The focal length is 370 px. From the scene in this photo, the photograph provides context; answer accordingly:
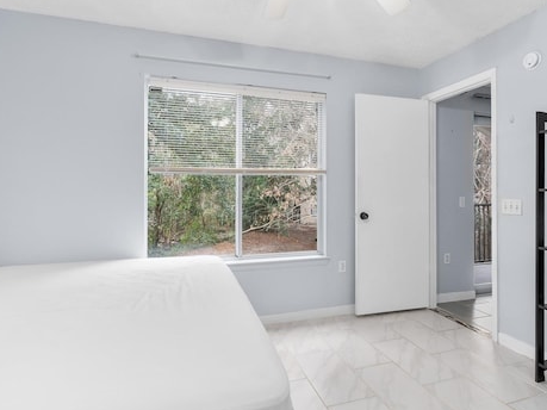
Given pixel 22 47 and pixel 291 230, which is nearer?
pixel 22 47

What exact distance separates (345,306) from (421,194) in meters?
1.29

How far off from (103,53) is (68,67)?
258 millimetres

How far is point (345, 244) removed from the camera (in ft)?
11.2

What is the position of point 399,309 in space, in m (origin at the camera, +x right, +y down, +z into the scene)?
(1.19, 0.98, 3.40)

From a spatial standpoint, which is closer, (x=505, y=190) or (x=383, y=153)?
(x=505, y=190)

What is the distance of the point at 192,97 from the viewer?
309 cm

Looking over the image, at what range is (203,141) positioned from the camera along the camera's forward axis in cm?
311

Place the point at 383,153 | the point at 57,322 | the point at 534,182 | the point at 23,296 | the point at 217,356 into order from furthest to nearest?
the point at 383,153
the point at 534,182
the point at 23,296
the point at 57,322
the point at 217,356

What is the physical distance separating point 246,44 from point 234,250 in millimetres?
1764

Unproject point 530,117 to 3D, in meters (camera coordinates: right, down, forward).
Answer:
(1.78, -0.60, 2.37)

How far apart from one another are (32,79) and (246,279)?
84.7 inches

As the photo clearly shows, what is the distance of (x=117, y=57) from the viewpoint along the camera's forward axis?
9.42ft

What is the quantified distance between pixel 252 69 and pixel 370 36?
39.7 inches

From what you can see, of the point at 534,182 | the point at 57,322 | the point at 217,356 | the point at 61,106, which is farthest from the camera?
the point at 61,106

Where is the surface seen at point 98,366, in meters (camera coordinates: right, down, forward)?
(-0.50, 0.47, 1.14)

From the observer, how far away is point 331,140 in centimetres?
333

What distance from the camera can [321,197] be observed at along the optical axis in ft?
11.2

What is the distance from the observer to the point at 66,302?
1799mm

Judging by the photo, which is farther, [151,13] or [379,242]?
[379,242]

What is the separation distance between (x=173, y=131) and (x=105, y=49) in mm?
750

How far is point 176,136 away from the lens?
10.0ft

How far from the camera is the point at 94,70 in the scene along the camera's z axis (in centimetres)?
283
